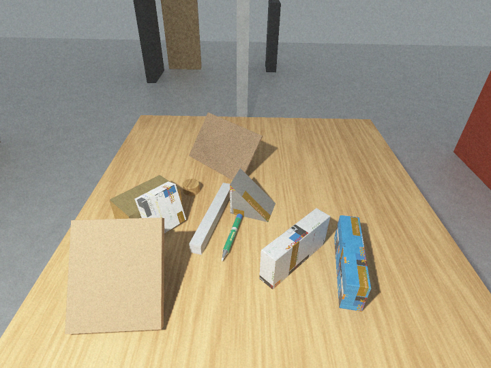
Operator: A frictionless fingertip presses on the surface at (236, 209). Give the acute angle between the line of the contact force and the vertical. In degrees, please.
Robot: 90°
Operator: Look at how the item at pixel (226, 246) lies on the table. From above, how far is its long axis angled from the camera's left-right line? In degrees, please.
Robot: 76°
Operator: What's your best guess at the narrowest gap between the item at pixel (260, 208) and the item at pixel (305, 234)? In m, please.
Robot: 0.08 metres
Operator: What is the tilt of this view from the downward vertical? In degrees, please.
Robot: 53°
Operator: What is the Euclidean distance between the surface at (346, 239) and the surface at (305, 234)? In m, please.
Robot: 0.07 metres
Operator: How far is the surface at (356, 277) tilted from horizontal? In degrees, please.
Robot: 0°
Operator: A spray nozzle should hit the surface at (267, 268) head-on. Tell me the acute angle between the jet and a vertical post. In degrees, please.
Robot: 90°
